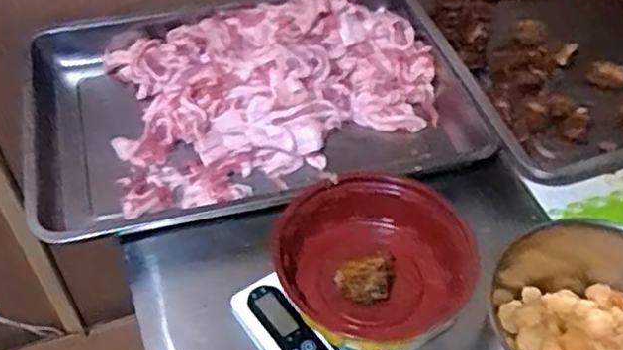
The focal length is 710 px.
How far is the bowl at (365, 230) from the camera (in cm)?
65.4
